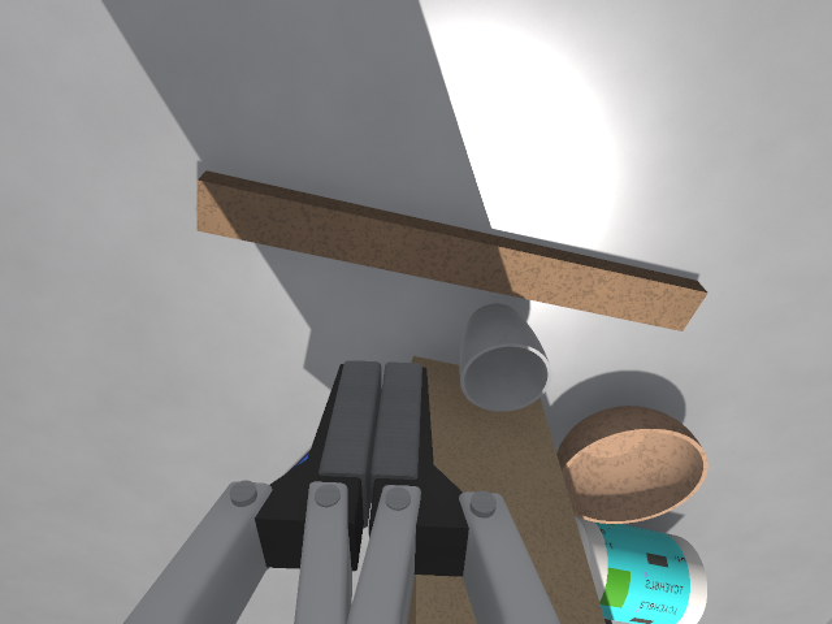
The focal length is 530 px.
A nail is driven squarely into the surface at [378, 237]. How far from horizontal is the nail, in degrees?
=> 90
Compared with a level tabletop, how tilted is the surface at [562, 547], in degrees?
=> 90
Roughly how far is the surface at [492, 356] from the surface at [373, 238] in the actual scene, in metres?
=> 0.107
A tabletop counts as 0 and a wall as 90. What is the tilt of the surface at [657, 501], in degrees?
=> 84
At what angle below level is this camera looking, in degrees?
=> 55
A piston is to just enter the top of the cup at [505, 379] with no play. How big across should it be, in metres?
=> 0.044
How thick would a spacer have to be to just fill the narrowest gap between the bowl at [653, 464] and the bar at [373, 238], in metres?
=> 0.056
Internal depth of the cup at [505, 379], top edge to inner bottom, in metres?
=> 0.045
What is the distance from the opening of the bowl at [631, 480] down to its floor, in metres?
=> 0.038
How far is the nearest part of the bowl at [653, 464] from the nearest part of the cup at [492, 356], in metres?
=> 0.059
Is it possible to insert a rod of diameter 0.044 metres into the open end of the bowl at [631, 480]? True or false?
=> True.
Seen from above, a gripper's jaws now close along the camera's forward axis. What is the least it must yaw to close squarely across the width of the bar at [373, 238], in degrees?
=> 14
